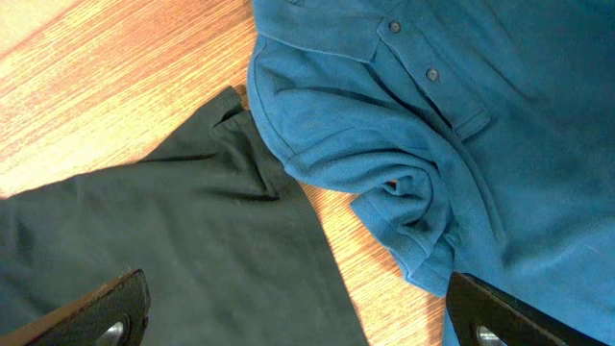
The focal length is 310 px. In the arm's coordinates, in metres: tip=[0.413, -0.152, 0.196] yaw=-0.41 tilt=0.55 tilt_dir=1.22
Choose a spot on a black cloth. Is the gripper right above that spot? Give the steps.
Black cloth: pixel (197, 215)
Spot straight below the gripper: (314, 234)
Error right in the picture ≈ -0.115 m
Error up in the picture ≈ 0.018 m
Picture right, in the arm's axes = (cos(yaw), sin(yaw)) = (cos(-0.41), sin(-0.41)) = (0.917, -0.399)
Picture up, in the arm's axes = (-sin(yaw), cos(yaw)) = (0.399, 0.917)
Move = error right × picture right + error up × picture up = -0.115 × (0.917, -0.399) + 0.018 × (0.399, 0.917) = (-0.098, 0.062) m
Target = tip + move = (0.413, -0.152) + (-0.098, 0.062) = (0.315, -0.090) m
Length of the move = √((-0.098)² + 0.062²) = 0.116 m
Lined up (within 0.02 m)? 0.116 ≥ 0.02, so no
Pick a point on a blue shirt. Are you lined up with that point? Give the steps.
Blue shirt: pixel (432, 102)
Spot straight below the gripper: (314, 234)
Error right in the picture ≈ 0.114 m
Error up in the picture ≈ 0.126 m
Picture right, in the arm's axes = (cos(yaw), sin(yaw)) = (cos(-0.41), sin(-0.41)) = (0.917, -0.399)
Picture up, in the arm's axes = (-sin(yaw), cos(yaw)) = (0.399, 0.917)
Move = error right × picture right + error up × picture up = 0.114 × (0.917, -0.399) + 0.126 × (0.399, 0.917) = (0.155, 0.070) m
Target = tip + move = (0.413, -0.152) + (0.155, 0.070) = (0.568, -0.082) m
Length of the move = √(0.155² + 0.070²) = 0.170 m
Lined up (within 0.02 m)? 0.170 ≥ 0.02, so no
